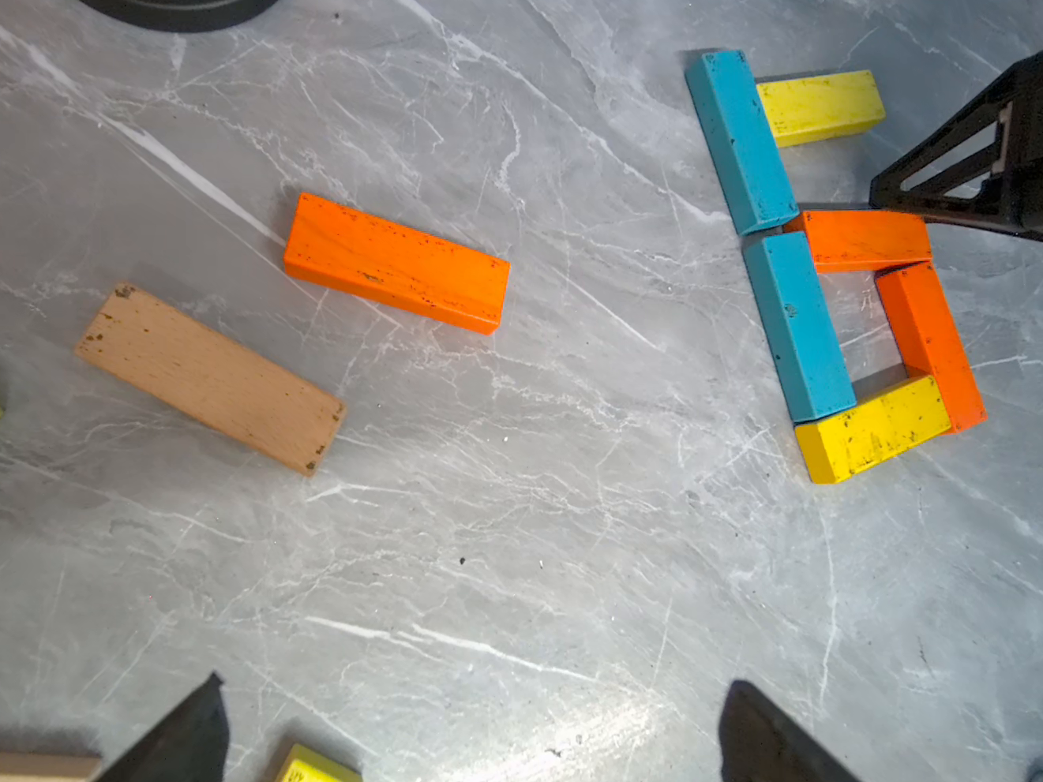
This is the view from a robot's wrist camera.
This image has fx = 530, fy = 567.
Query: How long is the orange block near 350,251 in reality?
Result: Maybe 8.7 cm.
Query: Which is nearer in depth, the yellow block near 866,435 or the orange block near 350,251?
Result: The orange block is nearer the lens.
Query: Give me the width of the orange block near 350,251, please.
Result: The orange block near 350,251: about 3.1 cm.
